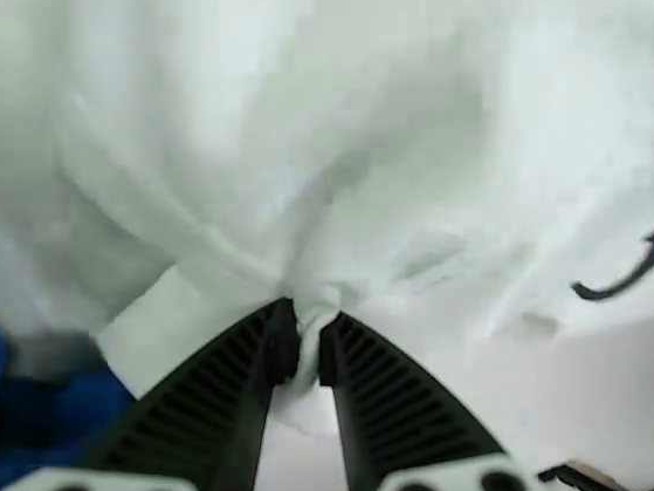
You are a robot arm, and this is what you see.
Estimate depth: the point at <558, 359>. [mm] 193mm
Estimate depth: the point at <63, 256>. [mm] 151mm
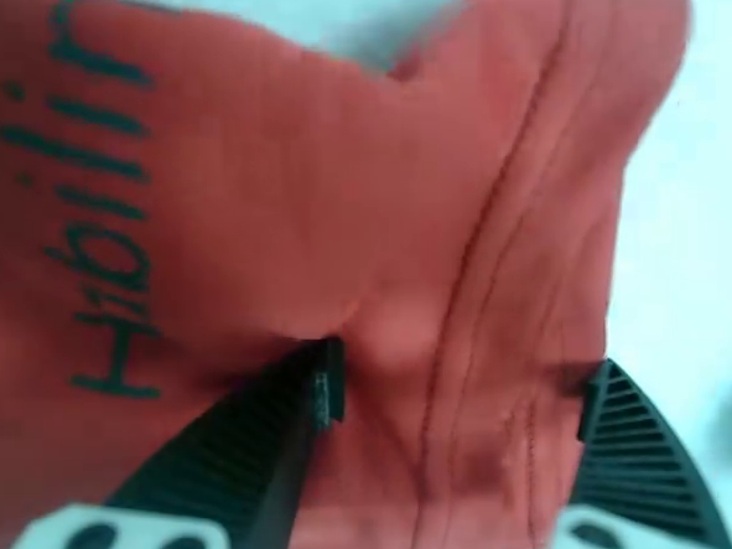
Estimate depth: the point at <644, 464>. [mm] 89mm
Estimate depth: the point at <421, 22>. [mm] 84mm
